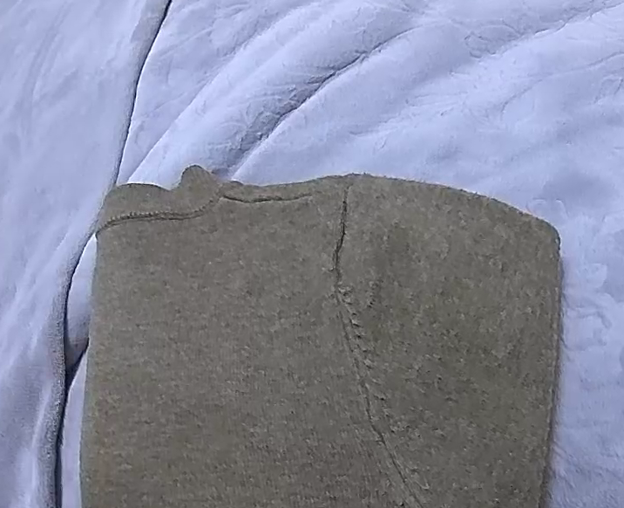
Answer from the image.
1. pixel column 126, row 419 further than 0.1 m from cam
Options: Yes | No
Yes
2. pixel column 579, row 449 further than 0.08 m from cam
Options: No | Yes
Yes
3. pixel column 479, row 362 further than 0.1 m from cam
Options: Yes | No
Yes
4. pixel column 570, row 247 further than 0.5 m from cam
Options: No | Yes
No
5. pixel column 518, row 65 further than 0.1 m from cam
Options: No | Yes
Yes
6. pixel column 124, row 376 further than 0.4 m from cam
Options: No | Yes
No
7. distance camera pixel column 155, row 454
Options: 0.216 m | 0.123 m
0.216 m
